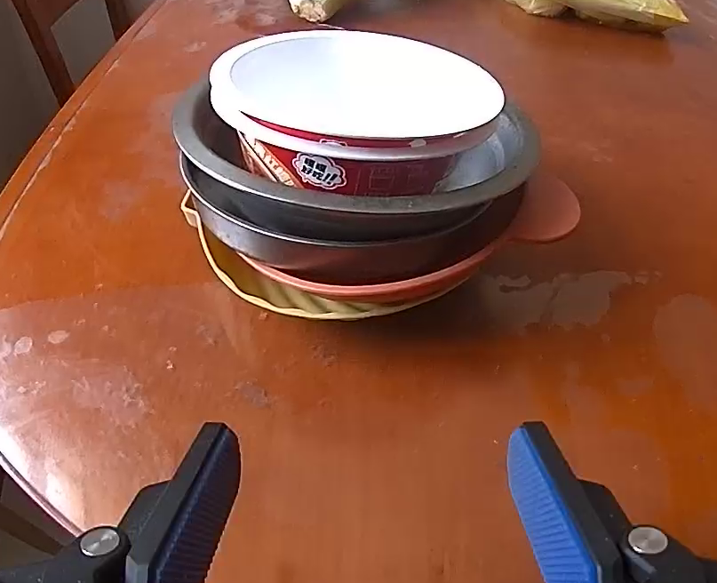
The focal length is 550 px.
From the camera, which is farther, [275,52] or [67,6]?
[67,6]

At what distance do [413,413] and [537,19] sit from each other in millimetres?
445

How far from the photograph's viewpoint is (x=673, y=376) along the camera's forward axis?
21.3 centimetres

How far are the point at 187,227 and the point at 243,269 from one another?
7.9 centimetres

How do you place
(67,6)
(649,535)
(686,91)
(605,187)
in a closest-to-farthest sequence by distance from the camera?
(649,535)
(605,187)
(686,91)
(67,6)

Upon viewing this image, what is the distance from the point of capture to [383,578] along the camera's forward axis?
162 millimetres

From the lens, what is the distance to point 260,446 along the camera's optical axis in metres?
0.191

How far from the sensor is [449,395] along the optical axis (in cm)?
20.8

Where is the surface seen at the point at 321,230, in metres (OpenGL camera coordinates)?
(-0.012, 0.020, -0.176)

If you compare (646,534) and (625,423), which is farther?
(625,423)

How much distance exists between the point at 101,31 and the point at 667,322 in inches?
55.18

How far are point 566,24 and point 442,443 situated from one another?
0.463 metres

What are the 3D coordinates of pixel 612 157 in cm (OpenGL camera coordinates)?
(16.4, 8.7, -31.9)

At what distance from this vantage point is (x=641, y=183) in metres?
0.303

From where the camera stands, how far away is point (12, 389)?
200mm

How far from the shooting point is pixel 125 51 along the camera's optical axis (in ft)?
1.337

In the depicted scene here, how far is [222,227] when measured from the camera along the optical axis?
0.610ft
